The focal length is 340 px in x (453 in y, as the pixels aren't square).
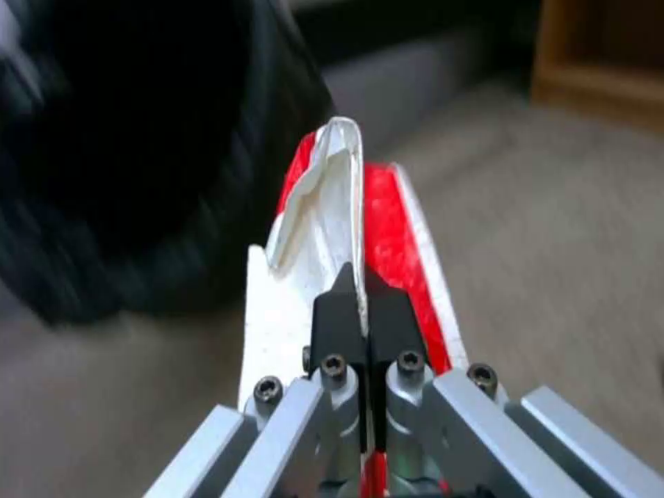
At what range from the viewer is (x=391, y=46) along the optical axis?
725mm

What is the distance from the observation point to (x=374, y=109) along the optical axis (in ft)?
2.484

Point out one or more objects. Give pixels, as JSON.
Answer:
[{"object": "wrapper", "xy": [324, 208]}]

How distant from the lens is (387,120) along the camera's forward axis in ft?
2.584

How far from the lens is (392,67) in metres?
0.749

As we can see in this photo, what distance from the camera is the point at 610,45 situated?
0.884 meters

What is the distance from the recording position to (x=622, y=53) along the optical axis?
2.865ft

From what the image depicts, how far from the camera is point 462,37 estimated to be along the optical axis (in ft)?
2.730

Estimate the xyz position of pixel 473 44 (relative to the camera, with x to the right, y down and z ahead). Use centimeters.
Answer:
(36.0, -39.3, 86.8)

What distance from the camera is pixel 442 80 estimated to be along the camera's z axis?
2.843ft
